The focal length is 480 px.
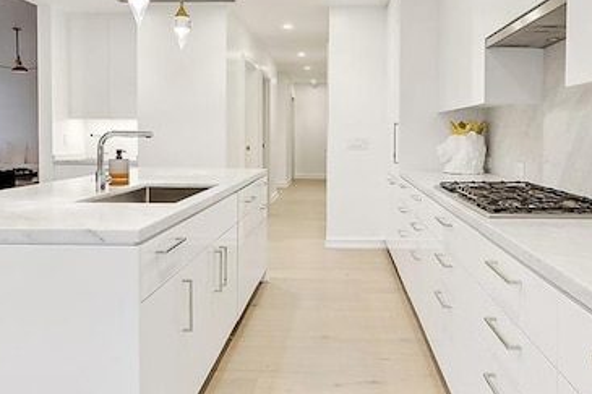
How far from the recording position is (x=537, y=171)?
8.39 ft

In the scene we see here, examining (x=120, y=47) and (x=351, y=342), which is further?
(x=120, y=47)

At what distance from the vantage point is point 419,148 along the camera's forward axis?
3.79 m

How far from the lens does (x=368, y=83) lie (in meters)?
4.76

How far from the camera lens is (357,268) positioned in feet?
13.9

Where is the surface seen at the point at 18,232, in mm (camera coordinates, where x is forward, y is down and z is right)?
(1440, 94, -794)

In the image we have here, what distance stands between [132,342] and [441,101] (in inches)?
116

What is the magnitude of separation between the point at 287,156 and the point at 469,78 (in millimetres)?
7828

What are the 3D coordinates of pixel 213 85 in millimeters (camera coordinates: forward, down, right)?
(5118, -1229, -887)

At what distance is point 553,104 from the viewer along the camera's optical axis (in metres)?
2.34

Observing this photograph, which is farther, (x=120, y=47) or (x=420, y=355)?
(x=120, y=47)

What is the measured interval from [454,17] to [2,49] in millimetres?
8636

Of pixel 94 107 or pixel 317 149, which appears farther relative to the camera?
pixel 317 149

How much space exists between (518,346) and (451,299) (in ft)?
2.40

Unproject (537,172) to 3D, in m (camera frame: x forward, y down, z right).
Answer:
(2.56, -0.14, 1.34)

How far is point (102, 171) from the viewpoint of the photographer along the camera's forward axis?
8.29 ft

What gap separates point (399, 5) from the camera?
3745 mm

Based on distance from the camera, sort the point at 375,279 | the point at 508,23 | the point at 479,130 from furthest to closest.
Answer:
the point at 375,279
the point at 479,130
the point at 508,23

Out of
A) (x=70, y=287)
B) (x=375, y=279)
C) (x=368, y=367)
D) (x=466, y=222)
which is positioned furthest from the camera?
(x=375, y=279)

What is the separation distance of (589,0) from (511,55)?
1121 millimetres

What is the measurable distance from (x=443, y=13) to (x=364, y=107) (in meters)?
1.45

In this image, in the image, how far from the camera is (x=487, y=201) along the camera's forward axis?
5.78 ft

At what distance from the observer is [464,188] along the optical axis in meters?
2.22
